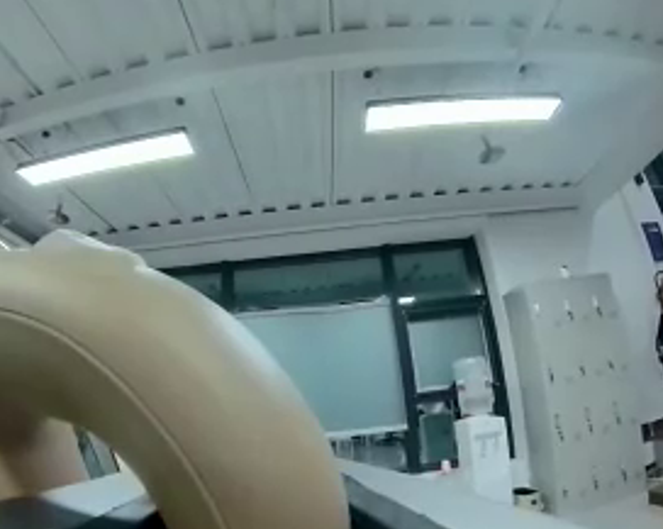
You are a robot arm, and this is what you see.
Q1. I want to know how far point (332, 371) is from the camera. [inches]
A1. 134.8 inches

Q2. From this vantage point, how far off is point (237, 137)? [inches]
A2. 99.1 inches

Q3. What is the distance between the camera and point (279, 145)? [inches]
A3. 104.9 inches

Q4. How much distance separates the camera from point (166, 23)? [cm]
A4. 159.1 centimetres

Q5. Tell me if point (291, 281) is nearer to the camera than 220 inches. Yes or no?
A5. yes

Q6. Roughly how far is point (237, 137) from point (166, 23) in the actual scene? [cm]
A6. 99.5 centimetres

